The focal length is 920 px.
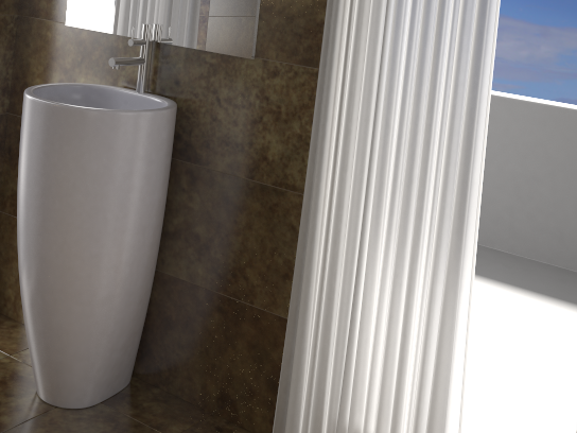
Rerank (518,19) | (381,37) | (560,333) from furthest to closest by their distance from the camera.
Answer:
(518,19)
(560,333)
(381,37)

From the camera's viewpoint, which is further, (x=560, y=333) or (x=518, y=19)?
(x=518, y=19)

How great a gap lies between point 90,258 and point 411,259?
0.87m

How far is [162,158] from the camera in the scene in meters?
2.69

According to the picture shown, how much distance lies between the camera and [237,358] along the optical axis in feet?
9.48

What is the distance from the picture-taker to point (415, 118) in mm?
2414

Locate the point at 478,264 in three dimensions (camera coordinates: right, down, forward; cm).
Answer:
(93, 21, 485)

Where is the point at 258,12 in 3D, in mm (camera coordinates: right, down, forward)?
(-81, -583, 2644)

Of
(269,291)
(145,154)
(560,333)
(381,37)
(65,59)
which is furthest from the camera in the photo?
(560,333)

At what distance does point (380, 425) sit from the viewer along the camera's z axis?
2617 millimetres

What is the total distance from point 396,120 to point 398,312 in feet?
1.59

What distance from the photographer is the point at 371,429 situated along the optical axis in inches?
105

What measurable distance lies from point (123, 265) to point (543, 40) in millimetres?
15296

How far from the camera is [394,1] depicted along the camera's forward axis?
2414 mm

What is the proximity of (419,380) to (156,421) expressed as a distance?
0.80 metres

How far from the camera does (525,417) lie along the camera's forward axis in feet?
10.9

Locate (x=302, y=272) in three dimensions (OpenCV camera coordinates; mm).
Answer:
(36, 144, 2668)

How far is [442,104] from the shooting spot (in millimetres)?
2386

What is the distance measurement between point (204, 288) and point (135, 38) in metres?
0.80

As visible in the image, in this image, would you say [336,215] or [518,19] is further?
[518,19]

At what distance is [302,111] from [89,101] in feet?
2.40

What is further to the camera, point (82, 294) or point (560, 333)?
point (560, 333)

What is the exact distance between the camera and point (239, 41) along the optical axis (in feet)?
8.81
